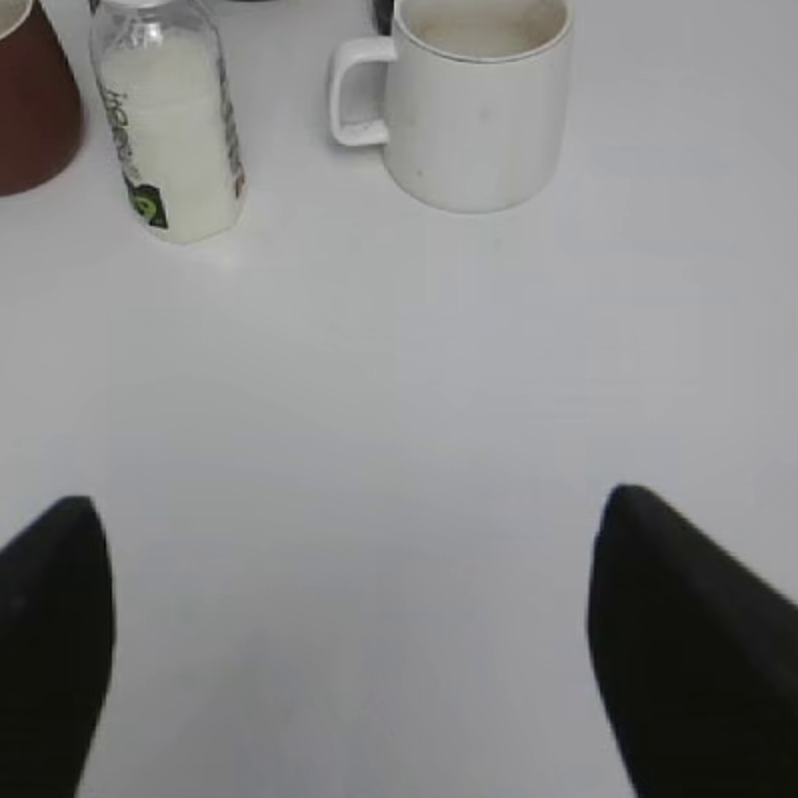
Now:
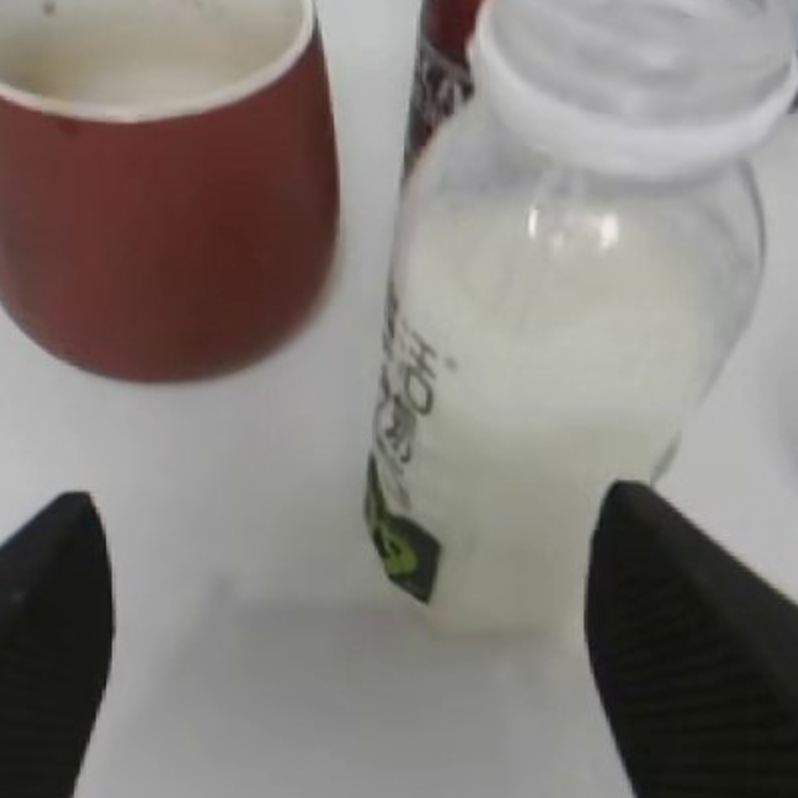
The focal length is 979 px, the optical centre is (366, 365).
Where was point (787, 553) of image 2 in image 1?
[324, 175]
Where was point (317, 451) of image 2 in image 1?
[104, 196]
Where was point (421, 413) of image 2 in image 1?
[125, 125]
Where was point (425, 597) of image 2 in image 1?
[165, 224]
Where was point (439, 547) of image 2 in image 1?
[157, 189]
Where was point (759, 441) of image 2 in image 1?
[308, 137]
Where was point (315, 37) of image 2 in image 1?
[36, 1]
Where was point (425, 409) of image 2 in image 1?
[125, 122]
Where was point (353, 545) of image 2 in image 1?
[132, 225]
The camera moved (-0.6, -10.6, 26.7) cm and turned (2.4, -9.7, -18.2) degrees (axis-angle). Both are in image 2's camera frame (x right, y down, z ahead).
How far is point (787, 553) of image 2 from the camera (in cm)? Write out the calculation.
In image 1: (324, 175)
Lens distortion: small
With the camera's turn undone = (324, 175) rotated by (-2.4, 9.7, 18.2) degrees = (543, 237)
Parallax in y = 237 - 553 = -316 px
Pixels from centre = 237 - 365 = -128 px
Depth = (focal length · move down - pixels from centre · move ahead) / parallax = (979 · (-10.6) - (-128) · 26.7) / (-316) = (-10377.4 - (-3417.6)) / (-316) = -6959.8 / (-316) = 22.0 cm
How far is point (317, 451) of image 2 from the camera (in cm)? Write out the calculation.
In image 1: (104, 196)
Lens distortion: small
With the camera's turn undone = (104, 196) rotated by (-2.4, 9.7, 18.2) degrees = (331, 196)
Parallax in y = 196 - 451 = -255 px
Pixels from centre = 196 - 365 = -169 px
Depth = (focal length · move down - pixels from centre · move ahead) / parallax = (979 · (-10.6) - (-169) · 26.7) / (-255) = (-10377.4 - (-4512.3)) / (-255) = -5865.1 / (-255) = 23.0 cm
